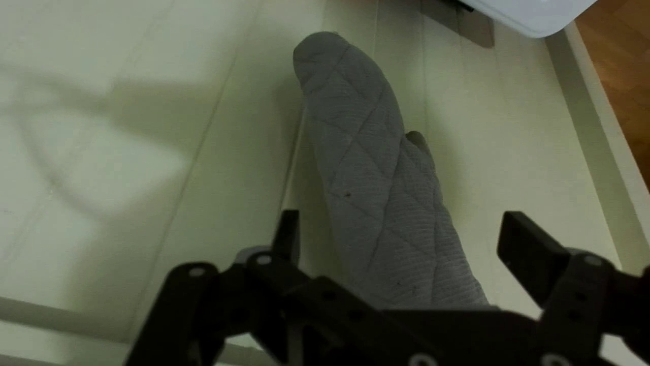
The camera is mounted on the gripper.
depth at pixel 292,258 (centimetres) = 13
range offset pixel 5,101 behind pixel 75,324 (centimetres) = 4
pixel 504,164 camera depth (centimetres) = 52
pixel 163,89 distance to camera (centimetres) = 33
pixel 115,104 distance to camera (centimetres) = 31
pixel 107,211 camera depth (centimetres) = 27
